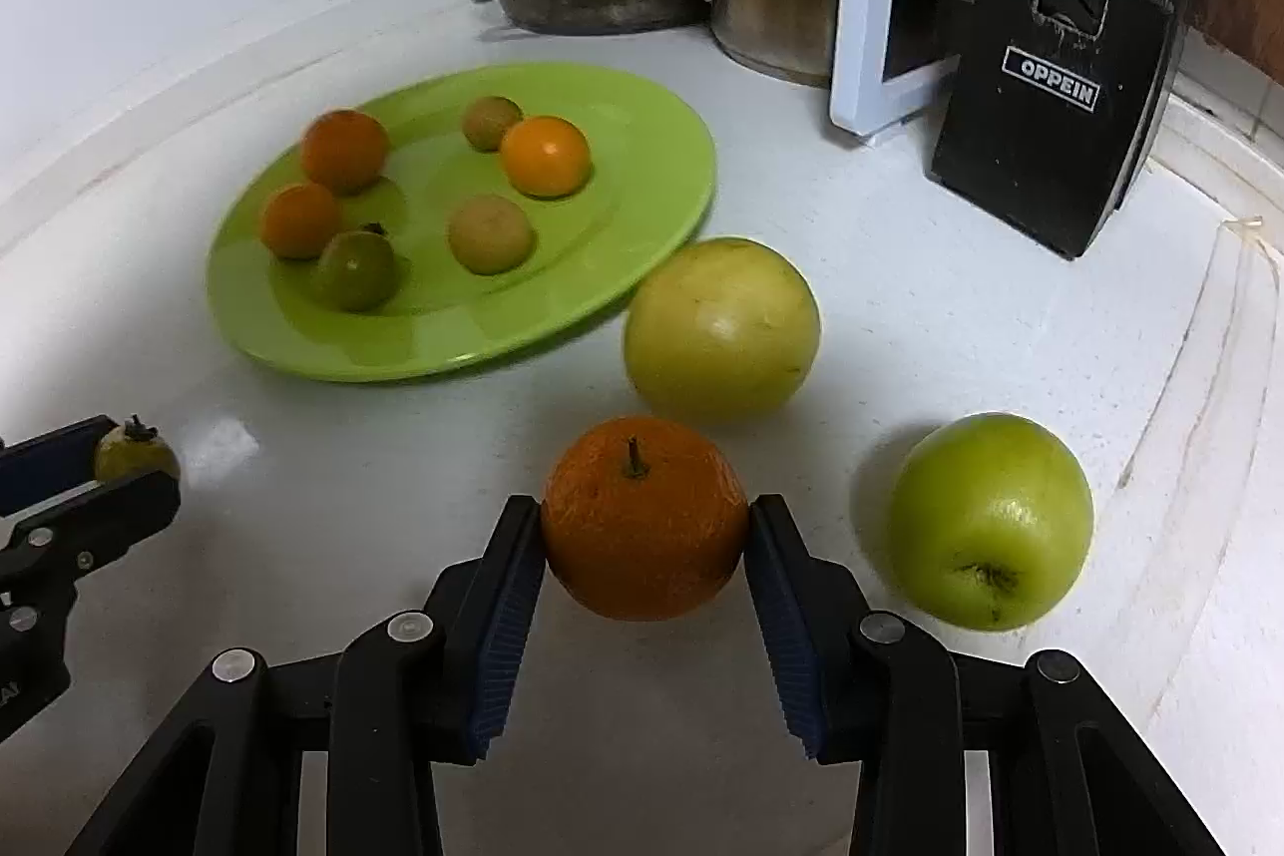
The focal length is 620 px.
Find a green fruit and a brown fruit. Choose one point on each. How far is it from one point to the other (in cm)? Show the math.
Green fruit: pixel (993, 516), depth ≈ 10.2 cm
Brown fruit: pixel (643, 507), depth ≈ 10.2 cm
Difference across the image ≈ 6.8 cm
Depth difference = 10.2 - 10.2 = 0.0 cm
Distance = √(difference across the image² + depth difference²) = √(6.8² + 0.0²) = 6.8 cm
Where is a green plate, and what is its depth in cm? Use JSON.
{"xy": [648, 188], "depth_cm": 22.8}
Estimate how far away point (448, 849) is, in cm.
9.6
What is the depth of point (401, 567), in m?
0.146
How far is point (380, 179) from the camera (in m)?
0.268
